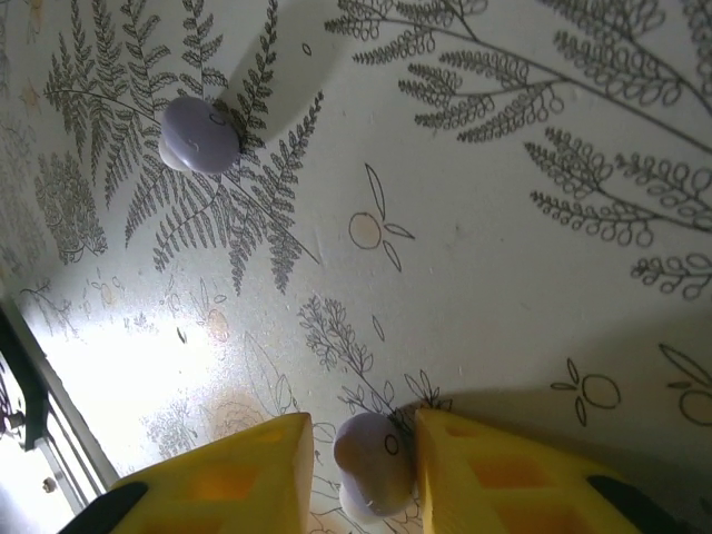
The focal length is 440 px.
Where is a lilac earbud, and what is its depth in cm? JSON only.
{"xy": [198, 141], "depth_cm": 10.4}
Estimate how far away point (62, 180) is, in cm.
19.1
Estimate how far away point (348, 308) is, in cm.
10.0
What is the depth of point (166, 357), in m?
0.162
